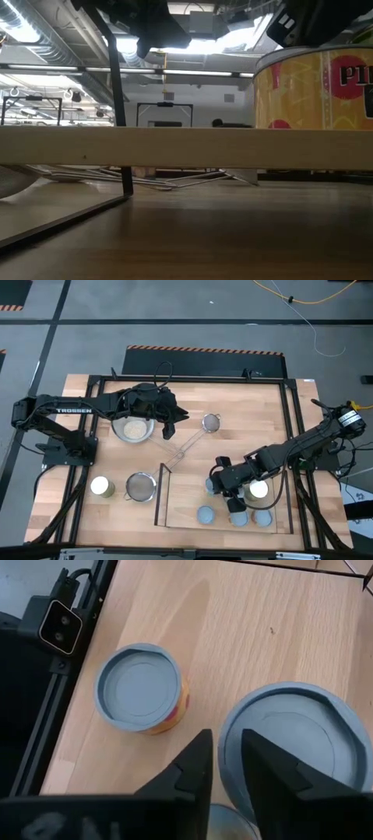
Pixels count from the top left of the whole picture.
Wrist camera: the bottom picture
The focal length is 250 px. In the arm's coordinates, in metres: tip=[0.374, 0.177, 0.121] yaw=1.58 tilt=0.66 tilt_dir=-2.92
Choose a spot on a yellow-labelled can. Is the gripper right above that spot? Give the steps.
Yellow-labelled can: at (141, 688)
Spot straight below the gripper: (231, 743)
Offset right in the image ≈ -0.069 m
Offset up in the image ≈ 0.047 m
Image right, in the arm's axes = (cos(yaw), sin(yaw)) = (cos(1.58), sin(1.58)) = (-0.009, 1.000)
Image up, in the arm's axes = (-sin(yaw), cos(yaw)) = (-1.000, -0.009)
Move = offset right × image right + offset up × image up = -0.069 × (-0.009, 1.000) + 0.047 × (-1.000, -0.009) = (-0.046, -0.069) m
Target = tip + move = (0.374, 0.177) + (-0.046, -0.069) = (0.328, 0.108) m
Length of the move = √((-0.046)² + (-0.069)²) = 0.083 m
Lined up (within 0.02 m)? 0.083 ≥ 0.02, so no
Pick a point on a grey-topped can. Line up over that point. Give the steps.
Grey-topped can: at (294, 747)
Spot straight below the gripper: (231, 743)
Offset right in the image ≈ 0.027 m
Offset up in the image ≈ -0.001 m
Image right, in the arm's axes = (cos(yaw), sin(yaw)) = (cos(1.58), sin(1.58)) = (-0.009, 1.000)
Image up, in the arm's axes = (-sin(yaw), cos(yaw)) = (-1.000, -0.009)
Move = offset right × image right + offset up × image up = 0.027 × (-0.009, 1.000) + (-0.001) × (-1.000, -0.009) = (0.001, 0.027) m
Target = tip + move = (0.374, 0.177) + (0.001, 0.027) = (0.375, 0.204) m
Length of the move = √(0.001² + 0.027²) = 0.027 m
Already lined up (within 0.02 m)? 0.027 ≥ 0.02, so no
